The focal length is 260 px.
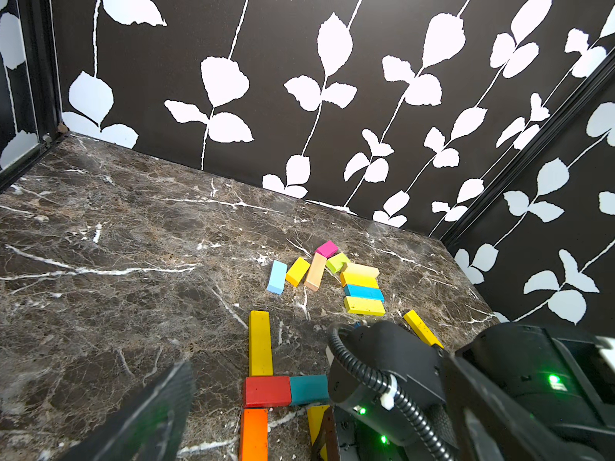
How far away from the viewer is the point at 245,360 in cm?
36.8

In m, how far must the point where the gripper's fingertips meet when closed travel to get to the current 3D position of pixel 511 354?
0.15

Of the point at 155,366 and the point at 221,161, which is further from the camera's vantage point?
the point at 221,161

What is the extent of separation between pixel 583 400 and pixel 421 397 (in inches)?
3.27

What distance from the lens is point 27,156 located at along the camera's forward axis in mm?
506

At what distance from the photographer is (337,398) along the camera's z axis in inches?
7.39

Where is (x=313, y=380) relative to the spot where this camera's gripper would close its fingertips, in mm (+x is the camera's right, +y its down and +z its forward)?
(7, 152, 276)

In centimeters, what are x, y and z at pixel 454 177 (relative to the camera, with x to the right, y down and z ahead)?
(49.1, -16.8, 84.6)

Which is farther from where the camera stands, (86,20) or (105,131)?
(105,131)

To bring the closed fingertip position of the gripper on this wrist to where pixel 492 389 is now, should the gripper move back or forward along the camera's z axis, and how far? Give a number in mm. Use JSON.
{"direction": "back", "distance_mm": 23}

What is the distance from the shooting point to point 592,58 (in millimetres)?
658

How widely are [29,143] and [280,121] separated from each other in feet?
1.64

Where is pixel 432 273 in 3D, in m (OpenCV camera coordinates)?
(0.377, 0.119, 0.769)

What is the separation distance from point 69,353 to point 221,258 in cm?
22.5

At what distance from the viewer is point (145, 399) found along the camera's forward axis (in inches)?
2.97

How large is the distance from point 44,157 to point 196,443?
0.51 meters

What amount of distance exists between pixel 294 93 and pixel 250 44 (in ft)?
0.42

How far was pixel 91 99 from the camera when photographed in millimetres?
538

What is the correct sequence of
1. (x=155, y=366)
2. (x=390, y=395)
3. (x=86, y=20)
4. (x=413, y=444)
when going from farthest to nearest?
(x=86, y=20)
(x=155, y=366)
(x=413, y=444)
(x=390, y=395)

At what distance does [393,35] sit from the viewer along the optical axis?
56.2 cm

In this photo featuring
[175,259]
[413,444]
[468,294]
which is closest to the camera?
[413,444]

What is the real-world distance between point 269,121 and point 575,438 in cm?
65.4

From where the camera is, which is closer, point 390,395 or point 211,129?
point 390,395

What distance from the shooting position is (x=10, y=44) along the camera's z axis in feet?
1.39

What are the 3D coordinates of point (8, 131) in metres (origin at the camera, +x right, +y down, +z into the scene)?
(-0.521, -0.162, 0.457)

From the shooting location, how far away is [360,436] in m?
0.25

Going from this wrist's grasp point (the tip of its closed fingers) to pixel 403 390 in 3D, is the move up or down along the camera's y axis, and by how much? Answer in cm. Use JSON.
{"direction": "down", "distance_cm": 4.6}
